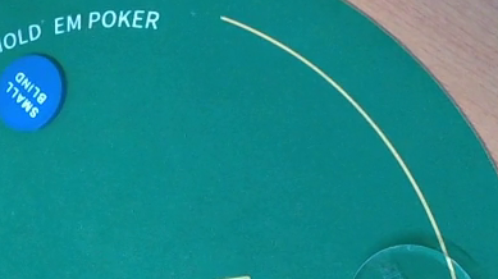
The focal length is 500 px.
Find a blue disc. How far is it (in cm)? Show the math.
Pixel: (30, 94)
Edge pixels: (30, 55), (30, 129)
Span in the image = 129 - 55 = 74 px
Actual span ≈ 4.7 cm
Depth = focal length * actual span / span in the image = 500 * 4.7 / 74 = 31.8 cm
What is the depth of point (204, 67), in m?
0.284
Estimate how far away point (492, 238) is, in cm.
23.5
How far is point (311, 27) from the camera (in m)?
0.270
